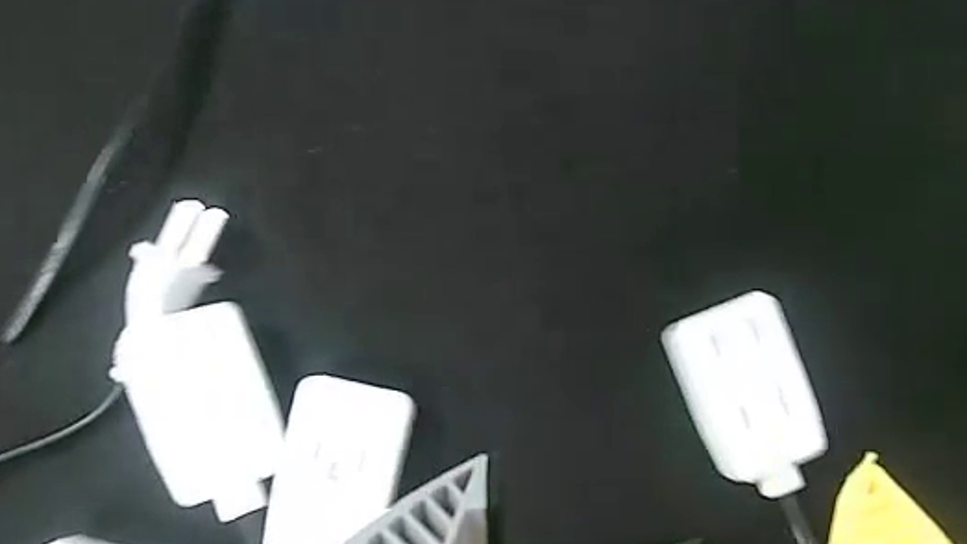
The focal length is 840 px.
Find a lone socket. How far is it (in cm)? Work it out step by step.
Location: (744, 380)
Endpoints: (713, 305), (789, 494)
Apparent size = √((789 - 713)² + (494 - 305)²) = 204 px
True size ≈ 5.9 cm
Depth = focal length × true size / apparent size = 840 × 5.9 / 204 = 24.3 cm
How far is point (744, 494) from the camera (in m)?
0.25
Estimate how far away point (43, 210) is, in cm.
24.6
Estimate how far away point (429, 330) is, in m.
0.25
